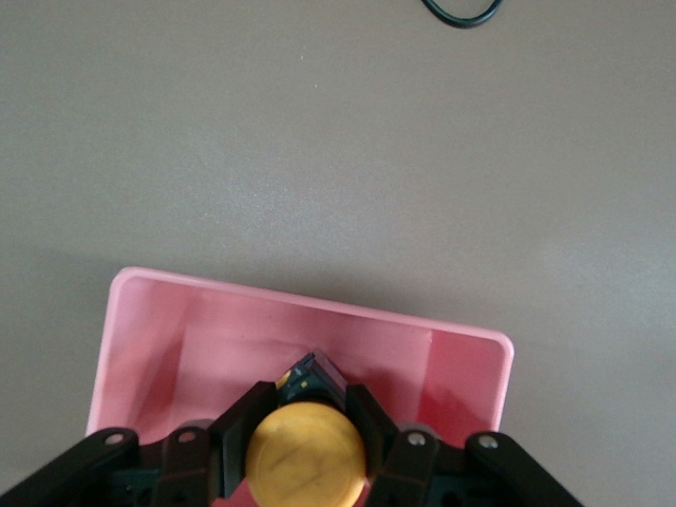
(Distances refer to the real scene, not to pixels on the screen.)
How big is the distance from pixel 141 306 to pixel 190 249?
2.30 inches

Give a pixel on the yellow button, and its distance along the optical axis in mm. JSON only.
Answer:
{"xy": [305, 454], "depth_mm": 129}

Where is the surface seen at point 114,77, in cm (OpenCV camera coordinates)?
(-11.4, -9.0, 20.5)

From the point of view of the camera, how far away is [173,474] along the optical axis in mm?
95

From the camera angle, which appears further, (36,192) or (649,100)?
(649,100)

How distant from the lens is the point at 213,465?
103 millimetres

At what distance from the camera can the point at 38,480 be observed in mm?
92

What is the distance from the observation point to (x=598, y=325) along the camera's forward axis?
0.738ft

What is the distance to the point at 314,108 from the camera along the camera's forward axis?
0.21 m

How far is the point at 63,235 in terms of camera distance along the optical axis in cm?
20.4

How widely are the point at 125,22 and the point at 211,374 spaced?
7.25 inches

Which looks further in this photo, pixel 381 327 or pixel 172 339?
pixel 381 327

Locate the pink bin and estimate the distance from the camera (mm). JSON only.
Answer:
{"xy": [149, 317], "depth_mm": 164}

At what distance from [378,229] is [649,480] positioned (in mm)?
207

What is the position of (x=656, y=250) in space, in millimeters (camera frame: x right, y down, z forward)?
(177, -2, 227)

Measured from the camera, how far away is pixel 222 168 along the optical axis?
20.9 centimetres

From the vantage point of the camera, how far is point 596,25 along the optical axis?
0.731 ft

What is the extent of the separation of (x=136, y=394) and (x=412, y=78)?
0.20 metres
